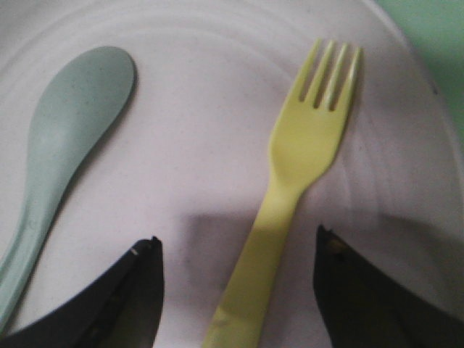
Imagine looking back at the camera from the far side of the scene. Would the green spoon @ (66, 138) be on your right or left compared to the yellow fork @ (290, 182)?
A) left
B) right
B) right
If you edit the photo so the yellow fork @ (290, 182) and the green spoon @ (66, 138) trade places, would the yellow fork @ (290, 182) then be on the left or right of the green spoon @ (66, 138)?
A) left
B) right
A) left
